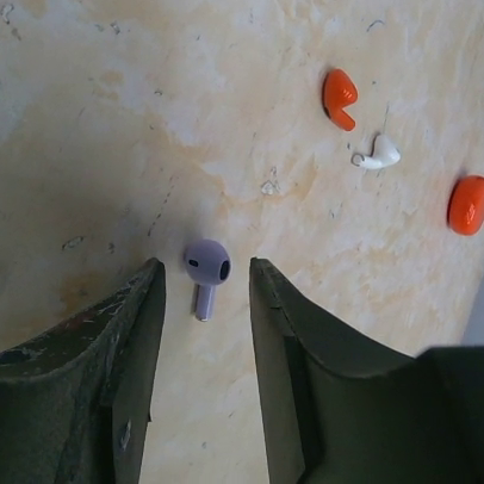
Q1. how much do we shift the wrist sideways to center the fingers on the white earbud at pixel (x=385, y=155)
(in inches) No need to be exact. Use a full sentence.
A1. Relative to the jaws, the side-to-side position of the white earbud at pixel (x=385, y=155) is 4 inches right.

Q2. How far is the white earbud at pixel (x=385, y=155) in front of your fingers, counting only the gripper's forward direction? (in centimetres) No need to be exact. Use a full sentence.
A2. The approach-axis offset between the TCP and the white earbud at pixel (x=385, y=155) is 9 centimetres.

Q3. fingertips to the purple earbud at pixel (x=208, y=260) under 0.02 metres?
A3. Yes.

